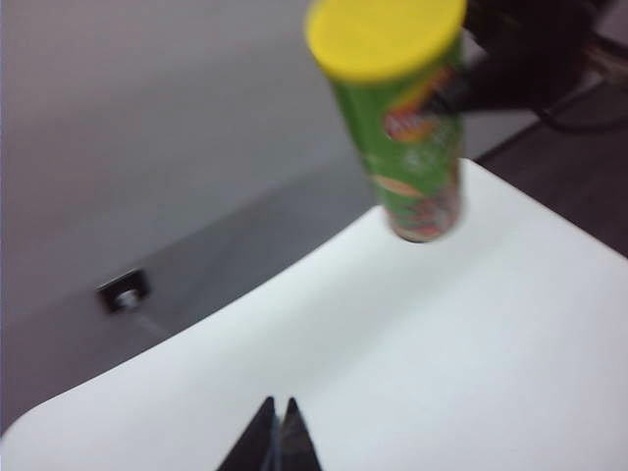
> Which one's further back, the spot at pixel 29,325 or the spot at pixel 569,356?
spot at pixel 29,325
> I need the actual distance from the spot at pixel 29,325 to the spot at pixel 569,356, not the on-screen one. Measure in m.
0.853
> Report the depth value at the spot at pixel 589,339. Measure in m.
0.531
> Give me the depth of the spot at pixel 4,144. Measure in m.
0.588
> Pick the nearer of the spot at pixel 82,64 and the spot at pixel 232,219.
spot at pixel 82,64
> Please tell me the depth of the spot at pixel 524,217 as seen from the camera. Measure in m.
0.662
